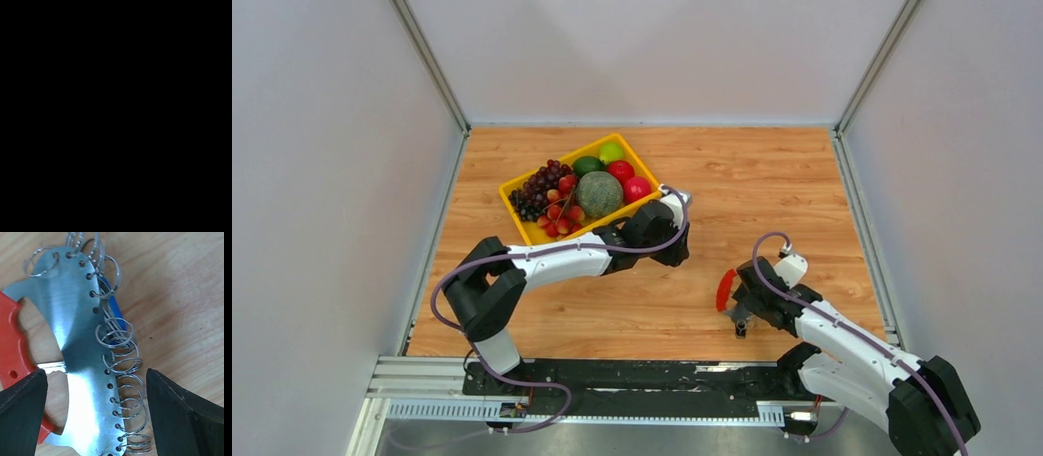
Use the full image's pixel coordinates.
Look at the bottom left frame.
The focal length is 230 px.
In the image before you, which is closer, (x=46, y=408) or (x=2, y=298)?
(x=2, y=298)

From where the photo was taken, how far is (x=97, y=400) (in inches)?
6.44

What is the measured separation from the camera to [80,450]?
175 millimetres

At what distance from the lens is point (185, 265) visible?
140 mm

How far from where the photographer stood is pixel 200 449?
7.1 cm

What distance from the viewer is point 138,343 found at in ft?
0.506

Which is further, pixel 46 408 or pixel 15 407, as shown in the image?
pixel 46 408

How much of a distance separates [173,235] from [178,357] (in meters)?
0.074

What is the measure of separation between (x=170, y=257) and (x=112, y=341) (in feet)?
0.200

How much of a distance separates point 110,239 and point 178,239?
0.130ft

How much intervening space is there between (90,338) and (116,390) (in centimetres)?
4.0

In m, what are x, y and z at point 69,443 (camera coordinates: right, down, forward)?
(-0.033, 0.076, 0.175)

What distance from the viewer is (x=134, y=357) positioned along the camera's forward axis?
0.157 metres

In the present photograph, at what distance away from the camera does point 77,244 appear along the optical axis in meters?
0.142

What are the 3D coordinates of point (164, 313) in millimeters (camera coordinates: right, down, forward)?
(33, -19, 148)

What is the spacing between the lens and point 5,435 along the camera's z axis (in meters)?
0.081
